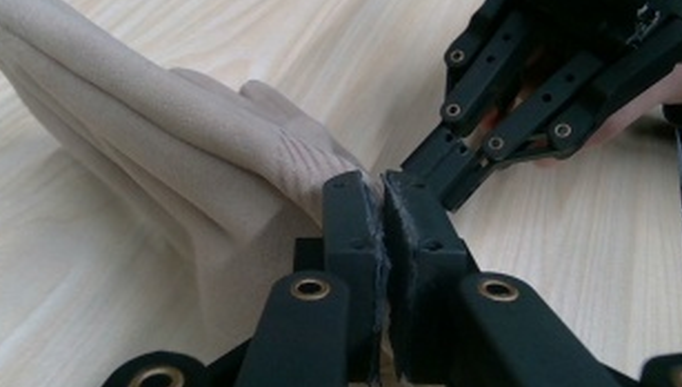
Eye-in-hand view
the spot at pixel [380, 243] camera distance - 9.4 cm.
nearest pick (the glove at pixel [161, 139], the spot at pixel [578, 214]) - The glove at pixel [161, 139].
distance camera to the spot at pixel [580, 159] - 26.4 cm.
